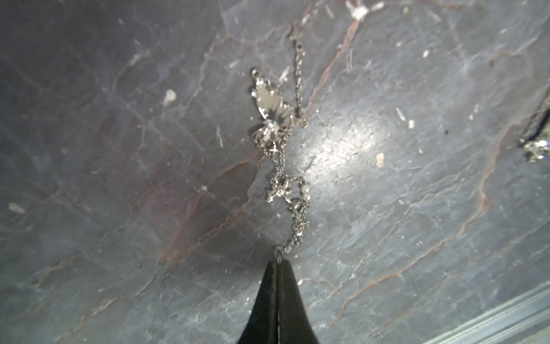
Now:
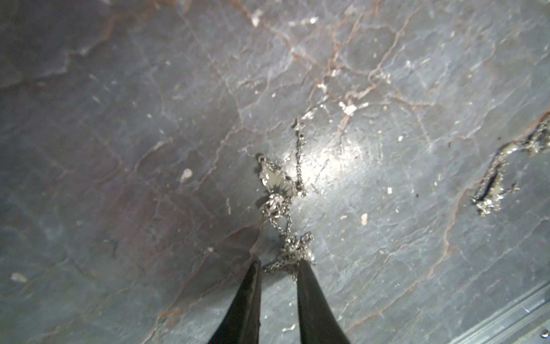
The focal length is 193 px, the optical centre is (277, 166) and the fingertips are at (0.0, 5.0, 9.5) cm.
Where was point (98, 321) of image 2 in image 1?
[99, 259]
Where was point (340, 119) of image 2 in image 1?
[347, 26]
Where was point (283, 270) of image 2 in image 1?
[285, 217]
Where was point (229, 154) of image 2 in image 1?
[215, 71]
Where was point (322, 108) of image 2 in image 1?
[324, 11]
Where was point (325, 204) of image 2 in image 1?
[331, 138]
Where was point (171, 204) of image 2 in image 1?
[157, 133]
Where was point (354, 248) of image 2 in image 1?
[368, 195]
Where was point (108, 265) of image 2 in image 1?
[101, 199]
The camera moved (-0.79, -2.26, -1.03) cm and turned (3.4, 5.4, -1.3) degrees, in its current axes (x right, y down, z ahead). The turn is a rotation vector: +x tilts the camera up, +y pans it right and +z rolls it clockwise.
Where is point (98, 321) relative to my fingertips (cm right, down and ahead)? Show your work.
In image 1: (99, 259)
Lens distortion: small
Without the rotation = (99, 259) rotated by (-3.4, -5.4, 1.3) degrees = (52, 279)
Disparity in x = 52 − 98 = -46 px
Pixels from centre = 52 − 277 = -225 px
Depth = (focal length × move right − pixels from centre × move ahead) / disparity = (193 × (-0.79) − (-225) × (-1.03)) / (-46) = (-152.47 − 231.75) / (-46) = -384.22 / (-46) = 8.4 cm
Right of the camera ≈ -7.8 cm
Down from the camera ≈ 6.3 cm
Offset = (right, down, depth) − fingertips = (-7.8, 6.3, 8.4) − (0.0, 5.0, 9.5) = (-7.8, 1.3, -1.1) cm
Would closing now pinch that exact spot? no
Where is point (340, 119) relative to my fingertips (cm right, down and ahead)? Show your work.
In image 1: (347, 26)
Lens distortion: small
Without the rotation = (347, 26) rotated by (-3.4, -5.4, 1.3) degrees = (328, 48)
Disparity in y = 48 − 119 = -71 px
Pixels from centre = 48 − 166 = -118 px
Depth = (focal length × move down − pixels from centre × move ahead) / disparity = (193 × (-2.26) − (-118) × (-1.03)) / (-71) = (-436.18 − 121.54) / (-71) = -557.72 / (-71) = 7.9 cm
Right of the camera = (x − centre x) × depth / focal length = (340 − 277) × 7.9 / 193 = 2.6 cm
Down from the camera = (y − centre y) × depth / focal length = (119 − 166) × 7.9 / 193 = -1.9 cm
Offset = (right, down, depth) − fingertips = (2.6, -1.9, 7.9) − (0.0, 5.0, 9.5) = (2.6, -6.9, -1.6) cm
Would closing now pinch that exact spot? no
